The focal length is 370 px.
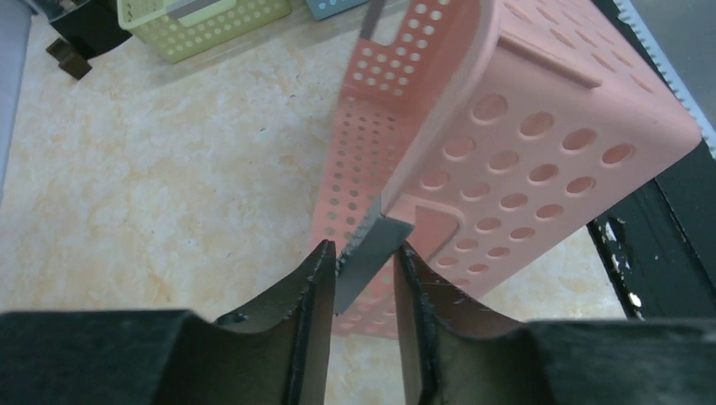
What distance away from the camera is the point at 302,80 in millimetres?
462

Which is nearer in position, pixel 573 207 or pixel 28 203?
pixel 573 207

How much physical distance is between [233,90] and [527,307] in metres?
0.430

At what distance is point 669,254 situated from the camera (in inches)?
12.26

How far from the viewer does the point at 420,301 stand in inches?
3.40

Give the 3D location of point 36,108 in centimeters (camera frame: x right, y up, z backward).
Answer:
(-50.6, 14.6, -55.8)

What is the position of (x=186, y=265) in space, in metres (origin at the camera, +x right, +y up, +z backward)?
(-0.203, -0.072, -0.414)

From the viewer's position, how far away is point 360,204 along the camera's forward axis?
0.977 feet

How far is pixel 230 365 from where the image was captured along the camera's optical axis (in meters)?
0.044

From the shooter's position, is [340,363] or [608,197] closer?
[608,197]

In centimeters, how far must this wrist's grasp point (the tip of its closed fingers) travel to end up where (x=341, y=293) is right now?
2.2

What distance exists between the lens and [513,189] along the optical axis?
0.407 ft

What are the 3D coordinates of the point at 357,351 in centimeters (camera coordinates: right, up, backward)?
(-0.6, -14.1, -34.5)

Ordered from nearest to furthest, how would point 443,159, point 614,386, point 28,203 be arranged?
point 614,386 < point 443,159 < point 28,203

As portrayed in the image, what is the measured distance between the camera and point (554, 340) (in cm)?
3.2

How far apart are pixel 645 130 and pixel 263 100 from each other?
0.432m

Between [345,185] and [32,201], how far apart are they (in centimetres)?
48.1

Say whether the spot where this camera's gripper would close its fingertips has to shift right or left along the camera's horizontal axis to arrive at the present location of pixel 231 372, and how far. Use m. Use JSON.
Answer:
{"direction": "left", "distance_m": 0.016}

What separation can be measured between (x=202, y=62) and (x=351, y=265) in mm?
484

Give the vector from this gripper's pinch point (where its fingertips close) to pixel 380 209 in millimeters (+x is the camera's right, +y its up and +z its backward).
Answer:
(6, 17, 24)

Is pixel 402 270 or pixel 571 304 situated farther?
pixel 571 304

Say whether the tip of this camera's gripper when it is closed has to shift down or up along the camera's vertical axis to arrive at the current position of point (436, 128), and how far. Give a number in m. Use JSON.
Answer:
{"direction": "up", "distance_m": 0.040}

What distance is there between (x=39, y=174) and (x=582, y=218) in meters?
0.661

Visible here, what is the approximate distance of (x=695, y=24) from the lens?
368mm

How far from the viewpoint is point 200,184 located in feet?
1.458

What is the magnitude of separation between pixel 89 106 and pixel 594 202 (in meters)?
0.648

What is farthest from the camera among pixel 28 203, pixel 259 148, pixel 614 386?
pixel 28 203
